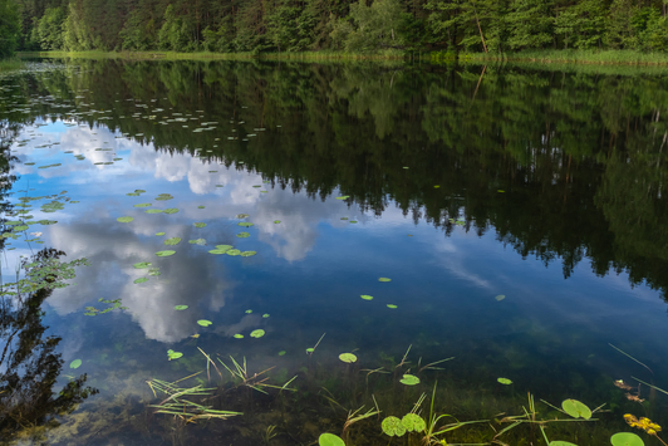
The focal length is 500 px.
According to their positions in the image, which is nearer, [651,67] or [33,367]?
[33,367]

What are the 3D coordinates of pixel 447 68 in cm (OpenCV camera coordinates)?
(856, -1226, 3966)

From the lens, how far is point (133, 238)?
20.7 feet

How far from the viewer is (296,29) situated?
5812cm

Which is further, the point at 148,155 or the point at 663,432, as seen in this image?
the point at 148,155

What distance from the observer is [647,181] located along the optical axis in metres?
9.65

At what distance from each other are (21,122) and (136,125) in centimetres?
391

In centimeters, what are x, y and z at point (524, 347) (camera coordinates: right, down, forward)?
(146, 95, 447)

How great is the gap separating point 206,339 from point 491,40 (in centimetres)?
4690

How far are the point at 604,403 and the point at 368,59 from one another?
4917cm

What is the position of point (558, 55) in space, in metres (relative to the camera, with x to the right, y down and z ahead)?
(17.37, -13.54, 41.50)

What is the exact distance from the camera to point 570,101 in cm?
1968

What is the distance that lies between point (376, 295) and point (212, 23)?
74.9 metres

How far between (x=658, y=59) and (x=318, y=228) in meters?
36.3

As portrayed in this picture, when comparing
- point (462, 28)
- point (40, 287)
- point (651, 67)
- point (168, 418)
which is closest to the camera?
point (168, 418)

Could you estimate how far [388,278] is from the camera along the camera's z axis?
5.59m

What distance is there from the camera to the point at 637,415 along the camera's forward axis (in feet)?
12.3

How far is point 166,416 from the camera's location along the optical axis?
328 centimetres

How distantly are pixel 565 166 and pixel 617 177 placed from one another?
952 millimetres

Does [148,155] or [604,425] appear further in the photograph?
[148,155]

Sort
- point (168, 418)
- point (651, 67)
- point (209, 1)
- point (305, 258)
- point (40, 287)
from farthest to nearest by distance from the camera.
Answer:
point (209, 1), point (651, 67), point (305, 258), point (40, 287), point (168, 418)

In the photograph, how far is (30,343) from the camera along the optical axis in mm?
3938

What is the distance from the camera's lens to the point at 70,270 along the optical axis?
5281 mm
